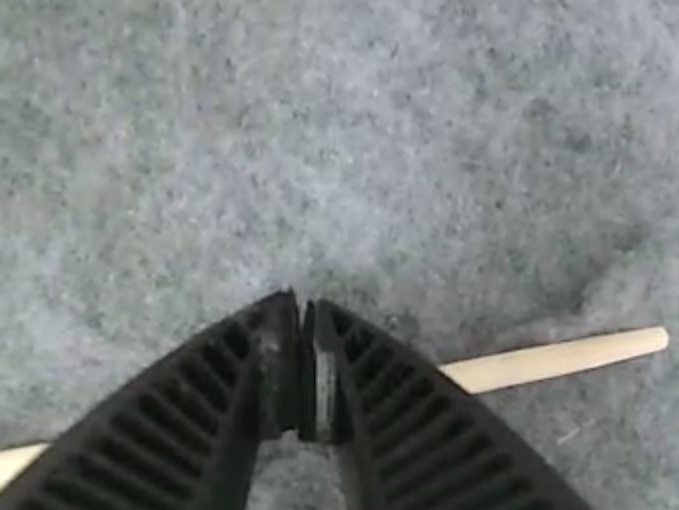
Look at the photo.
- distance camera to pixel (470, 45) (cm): 17
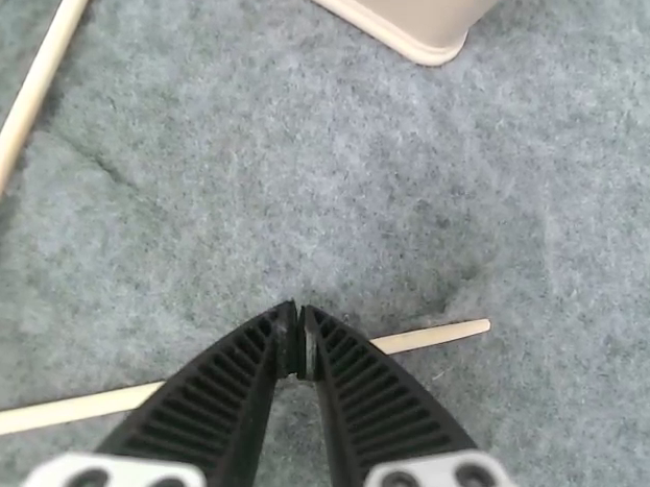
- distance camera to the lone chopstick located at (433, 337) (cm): 16
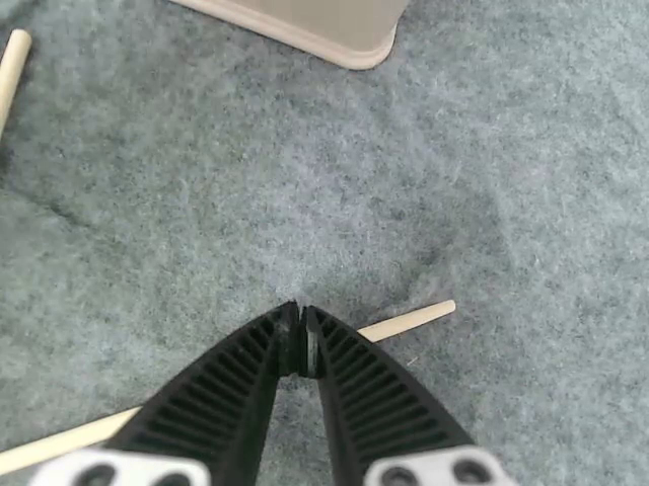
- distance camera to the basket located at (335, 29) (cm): 17
